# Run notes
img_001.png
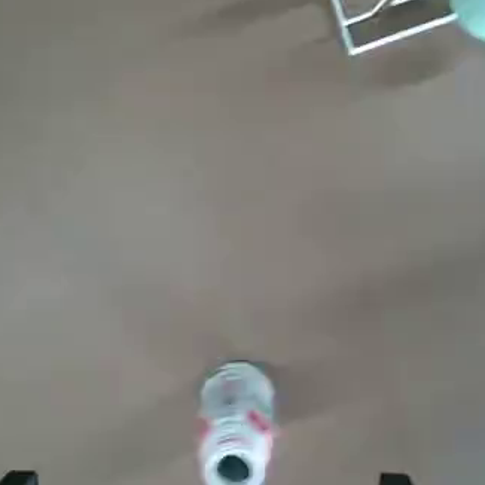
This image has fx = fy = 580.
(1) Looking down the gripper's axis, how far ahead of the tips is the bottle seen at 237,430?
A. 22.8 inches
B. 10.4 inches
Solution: B
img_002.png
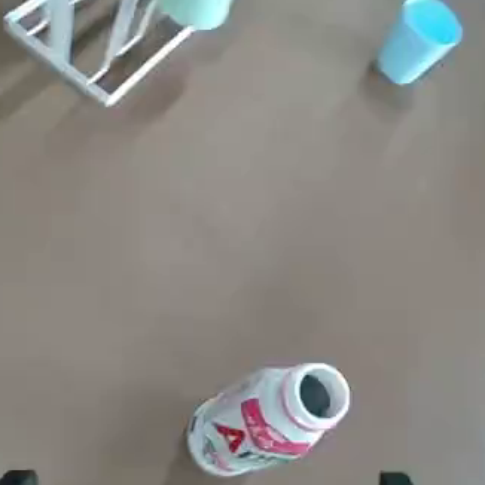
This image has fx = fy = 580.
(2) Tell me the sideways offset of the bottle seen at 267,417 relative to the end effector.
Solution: Right 0.8 inches.
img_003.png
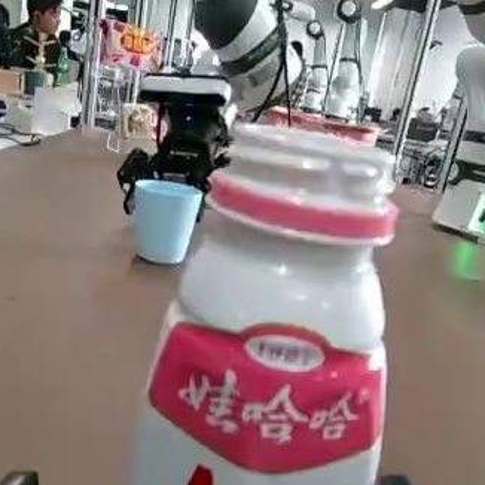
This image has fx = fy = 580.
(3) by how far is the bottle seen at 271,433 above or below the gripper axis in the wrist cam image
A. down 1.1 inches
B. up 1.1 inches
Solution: B
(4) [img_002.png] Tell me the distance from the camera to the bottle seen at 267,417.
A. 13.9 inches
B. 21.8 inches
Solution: A
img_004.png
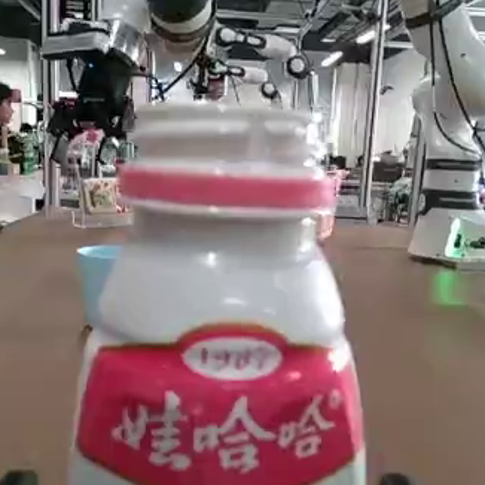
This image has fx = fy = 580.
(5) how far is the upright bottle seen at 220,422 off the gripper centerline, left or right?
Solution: Right 0.2 inches.
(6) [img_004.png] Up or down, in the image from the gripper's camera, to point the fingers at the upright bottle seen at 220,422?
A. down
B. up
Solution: B
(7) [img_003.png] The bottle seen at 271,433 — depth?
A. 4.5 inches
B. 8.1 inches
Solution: A
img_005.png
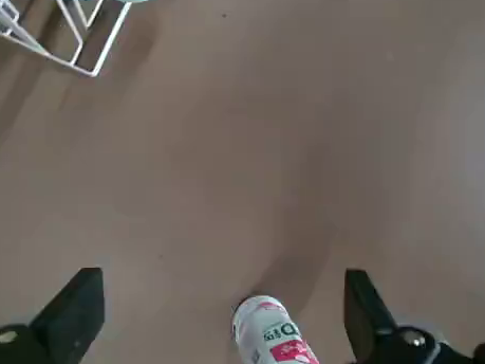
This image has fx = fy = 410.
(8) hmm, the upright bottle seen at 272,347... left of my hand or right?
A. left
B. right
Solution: B
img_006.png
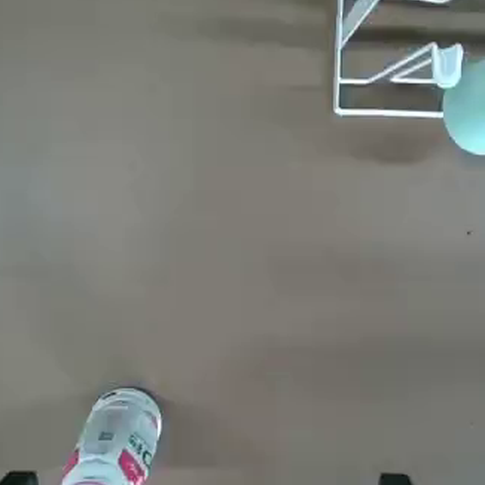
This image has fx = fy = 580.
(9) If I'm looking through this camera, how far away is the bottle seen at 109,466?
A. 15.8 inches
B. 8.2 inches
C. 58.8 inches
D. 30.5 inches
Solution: A
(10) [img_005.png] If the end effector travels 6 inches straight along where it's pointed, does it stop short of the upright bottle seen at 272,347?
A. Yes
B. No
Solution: A
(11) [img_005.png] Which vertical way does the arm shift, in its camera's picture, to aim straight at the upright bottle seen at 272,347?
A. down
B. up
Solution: A
